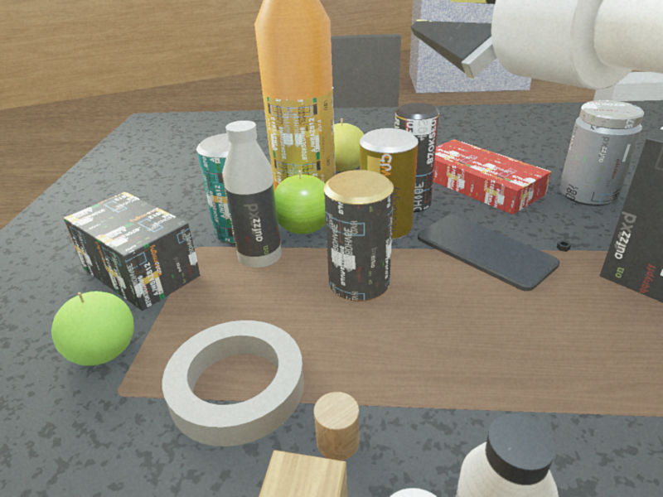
How long would a straight line from the phone located at (490, 252) to point (102, 346) be? Give it in inches.
=> I'd say 16.2 inches.
What's the range from the camera to the box located at (134, 248)? Give it in inches.
=> About 18.7 inches.
Farther one, the phone located at (490, 252) or the cylinder located at (336, 426)?
=> My answer is the phone.
